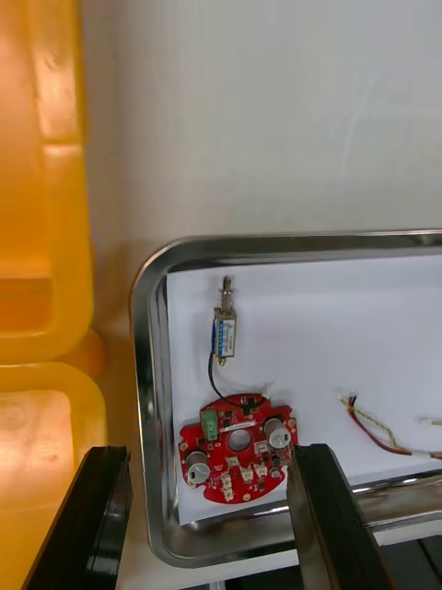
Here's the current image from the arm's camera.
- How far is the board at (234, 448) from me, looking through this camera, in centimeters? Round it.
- It's about 27 cm away.
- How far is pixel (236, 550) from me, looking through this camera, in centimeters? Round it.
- It's about 28 cm away.
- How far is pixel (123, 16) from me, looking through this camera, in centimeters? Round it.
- It's about 18 cm away.
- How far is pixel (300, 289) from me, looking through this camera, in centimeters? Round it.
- It's about 25 cm away.
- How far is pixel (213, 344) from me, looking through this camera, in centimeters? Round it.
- It's about 24 cm away.
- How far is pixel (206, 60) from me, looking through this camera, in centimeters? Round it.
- It's about 20 cm away.
